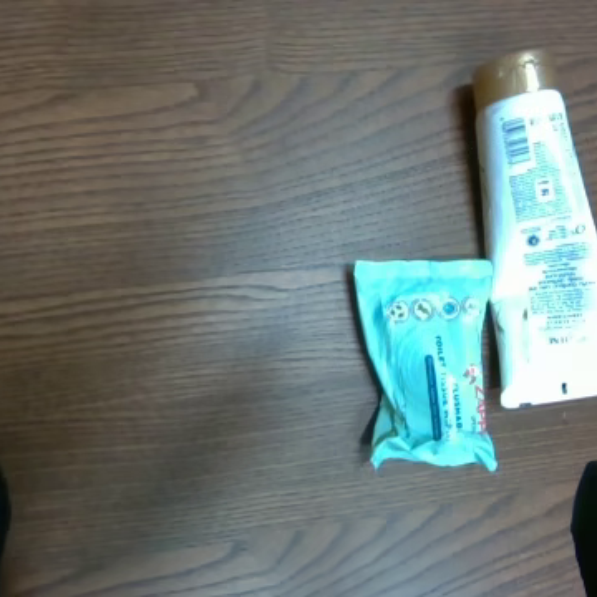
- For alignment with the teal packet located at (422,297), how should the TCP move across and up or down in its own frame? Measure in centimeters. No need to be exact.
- It's 8 centimeters right and 7 centimeters down in the gripper's frame.
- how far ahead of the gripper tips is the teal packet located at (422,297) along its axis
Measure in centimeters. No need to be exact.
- Still 22 centimeters.
